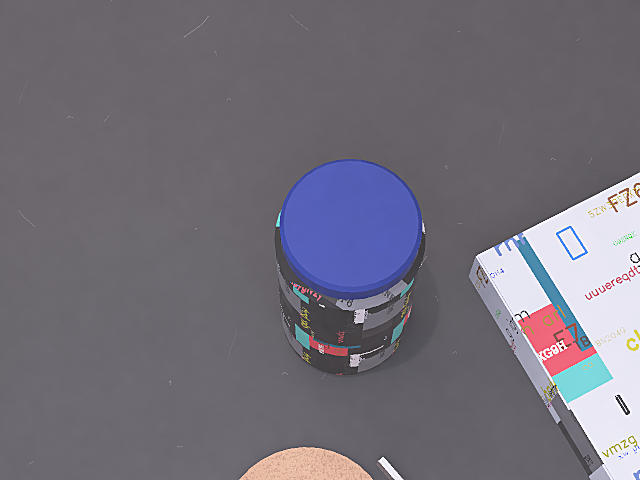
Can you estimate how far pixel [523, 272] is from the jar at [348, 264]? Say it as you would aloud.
One hundred fifty-three millimetres.
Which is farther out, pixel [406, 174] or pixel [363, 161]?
Pixel [406, 174].
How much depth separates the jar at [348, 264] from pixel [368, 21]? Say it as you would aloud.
Two hundred eleven millimetres.
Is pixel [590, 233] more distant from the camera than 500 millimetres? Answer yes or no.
Yes.
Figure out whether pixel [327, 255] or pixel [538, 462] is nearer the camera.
Pixel [327, 255].
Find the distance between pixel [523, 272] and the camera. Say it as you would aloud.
Six hundred eighty-two millimetres.
